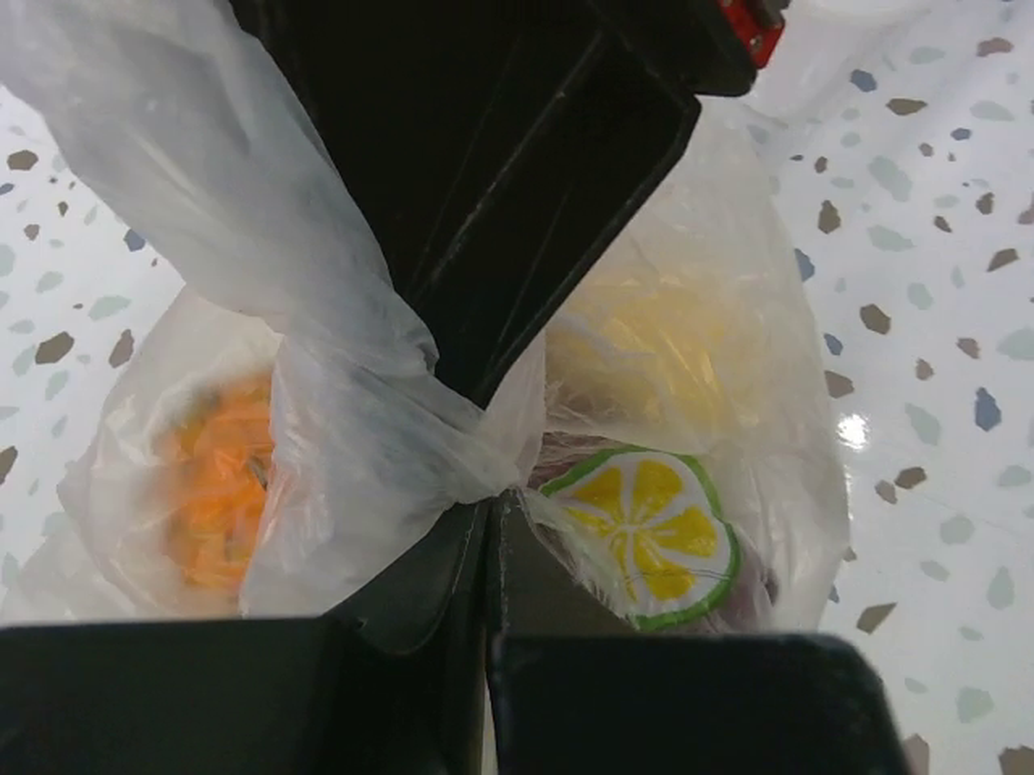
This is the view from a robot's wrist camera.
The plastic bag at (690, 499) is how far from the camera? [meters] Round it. 0.19 meters
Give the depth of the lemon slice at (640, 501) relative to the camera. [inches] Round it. 7 inches
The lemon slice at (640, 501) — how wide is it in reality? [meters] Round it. 0.05 meters
